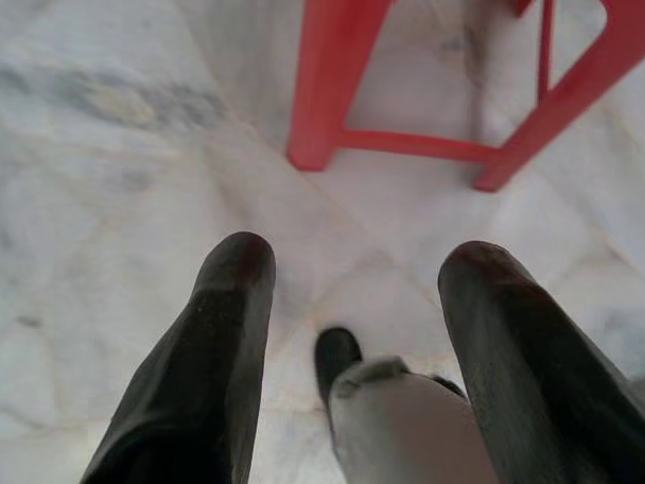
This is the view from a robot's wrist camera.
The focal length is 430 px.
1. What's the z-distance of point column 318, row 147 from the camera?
Looks like 22.4 inches.
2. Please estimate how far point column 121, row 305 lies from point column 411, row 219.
About 17.6 inches, straight-line.
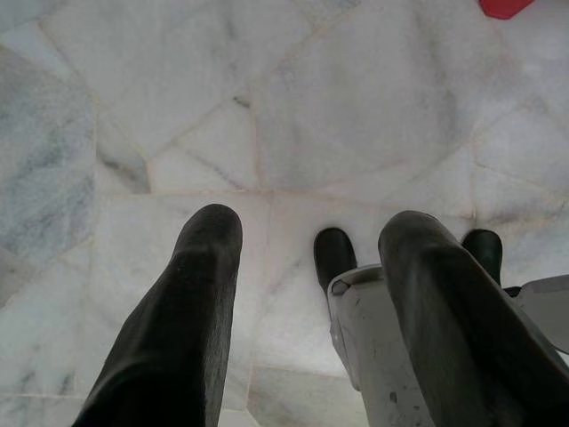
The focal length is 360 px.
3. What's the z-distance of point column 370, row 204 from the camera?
Looks like 25.7 inches.
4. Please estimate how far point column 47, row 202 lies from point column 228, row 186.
About 13.6 inches, straight-line.
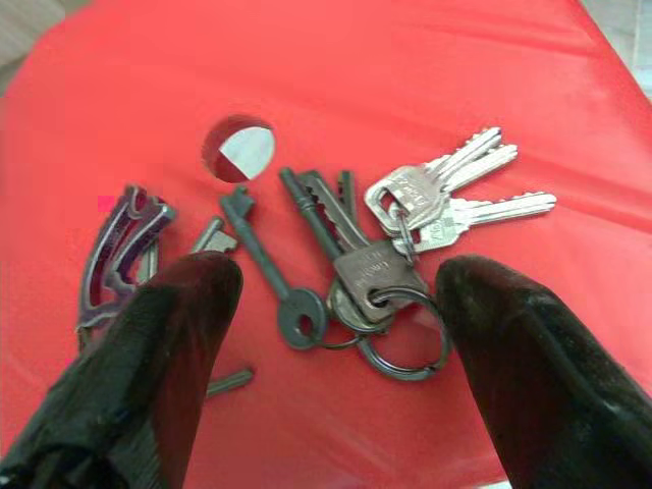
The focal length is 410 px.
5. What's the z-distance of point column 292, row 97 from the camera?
Looks like 6.2 inches.
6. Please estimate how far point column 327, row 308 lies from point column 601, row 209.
About 3.1 inches, straight-line.
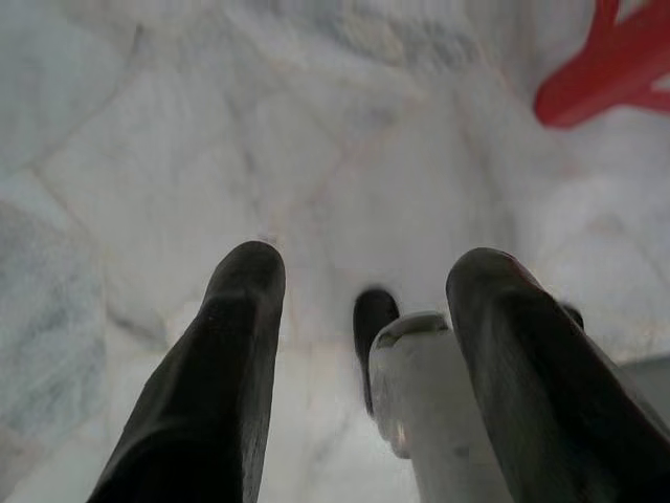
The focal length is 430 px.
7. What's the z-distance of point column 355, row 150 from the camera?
Looks like 25.5 inches.
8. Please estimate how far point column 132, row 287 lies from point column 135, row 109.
About 10.9 inches, straight-line.
